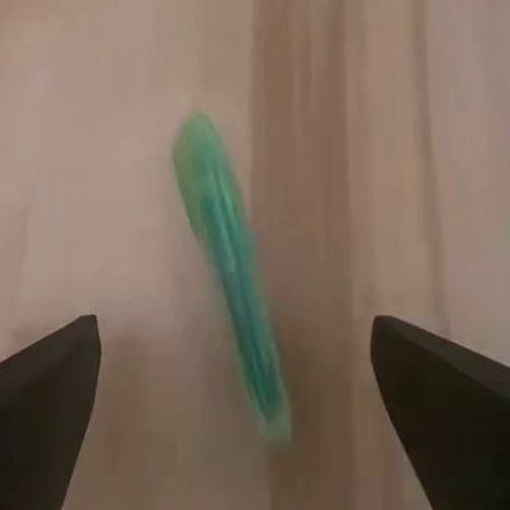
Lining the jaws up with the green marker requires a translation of 0.1 cm to the left and 0.8 cm up.
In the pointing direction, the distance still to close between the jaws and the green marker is 2.2 cm.
